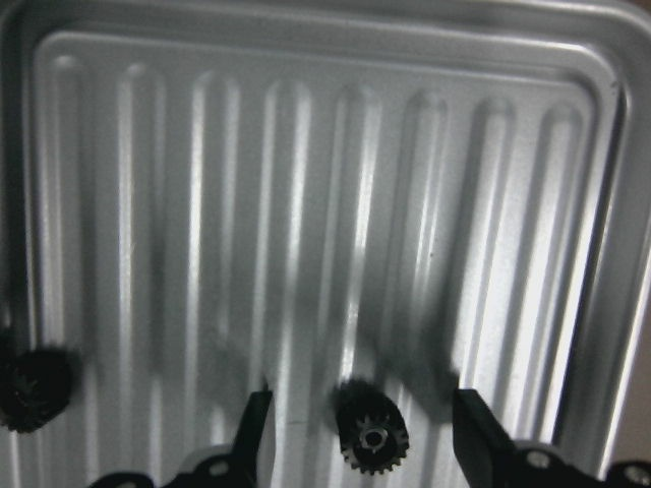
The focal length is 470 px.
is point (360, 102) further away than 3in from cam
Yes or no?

yes

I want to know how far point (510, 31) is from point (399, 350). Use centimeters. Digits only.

10.0

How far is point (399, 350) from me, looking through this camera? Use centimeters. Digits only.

15.1

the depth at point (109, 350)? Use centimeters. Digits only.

14.6

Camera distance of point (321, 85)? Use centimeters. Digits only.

13.4

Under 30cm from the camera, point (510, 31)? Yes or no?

yes

